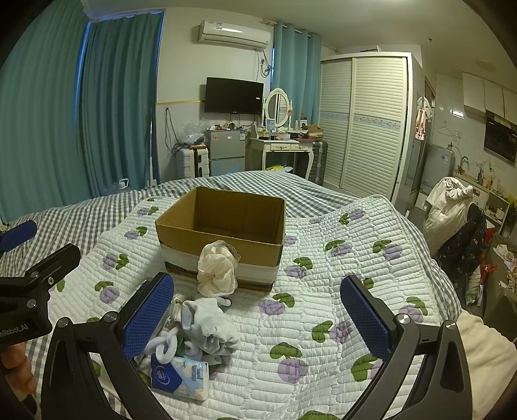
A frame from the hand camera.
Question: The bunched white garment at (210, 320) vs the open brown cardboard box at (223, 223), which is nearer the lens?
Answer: the bunched white garment

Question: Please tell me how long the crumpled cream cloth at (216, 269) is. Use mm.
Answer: close to 86 mm

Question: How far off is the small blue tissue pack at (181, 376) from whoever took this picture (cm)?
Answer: Looks like 15.9 cm.

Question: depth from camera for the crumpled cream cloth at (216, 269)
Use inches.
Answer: 10.8 in or so.

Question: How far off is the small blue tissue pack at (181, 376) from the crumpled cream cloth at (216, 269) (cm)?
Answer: Approximately 15.9 cm.

